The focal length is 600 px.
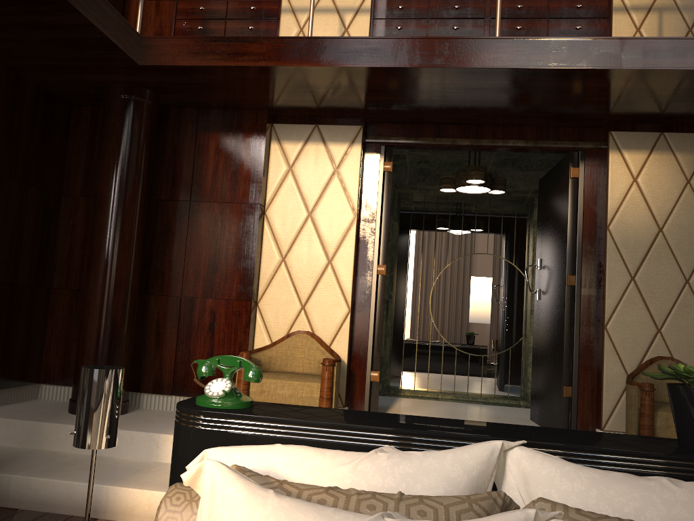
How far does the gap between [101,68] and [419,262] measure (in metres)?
3.23

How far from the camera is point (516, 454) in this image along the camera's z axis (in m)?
1.25

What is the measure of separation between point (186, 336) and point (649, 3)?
3.50m

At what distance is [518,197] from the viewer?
5398 millimetres

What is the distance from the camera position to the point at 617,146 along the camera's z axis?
11.8 ft

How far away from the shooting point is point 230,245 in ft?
12.3

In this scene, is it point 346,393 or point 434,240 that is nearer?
point 346,393

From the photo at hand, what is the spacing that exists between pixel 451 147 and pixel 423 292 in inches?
77.2

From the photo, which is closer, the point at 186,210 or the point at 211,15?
the point at 186,210

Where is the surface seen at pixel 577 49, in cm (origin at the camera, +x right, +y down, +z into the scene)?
(113, -103, 295)

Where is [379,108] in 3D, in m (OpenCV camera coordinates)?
(0.20, -0.93, 3.66)

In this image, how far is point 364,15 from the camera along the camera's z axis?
12.8 ft

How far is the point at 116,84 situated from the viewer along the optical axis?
3.55m

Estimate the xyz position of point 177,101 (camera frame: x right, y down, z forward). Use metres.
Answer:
(-1.07, -1.00, 3.79)

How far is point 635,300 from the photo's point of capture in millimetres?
3491

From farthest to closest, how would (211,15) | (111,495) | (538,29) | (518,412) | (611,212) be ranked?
(518,412)
(211,15)
(538,29)
(611,212)
(111,495)

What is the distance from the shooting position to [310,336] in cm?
362

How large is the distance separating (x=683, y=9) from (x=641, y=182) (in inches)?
43.2

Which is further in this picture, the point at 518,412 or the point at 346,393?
the point at 518,412

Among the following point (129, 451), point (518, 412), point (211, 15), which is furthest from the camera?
point (518, 412)

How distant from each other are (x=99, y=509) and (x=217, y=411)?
146cm

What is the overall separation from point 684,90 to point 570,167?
0.82 m

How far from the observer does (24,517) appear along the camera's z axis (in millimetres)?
2505
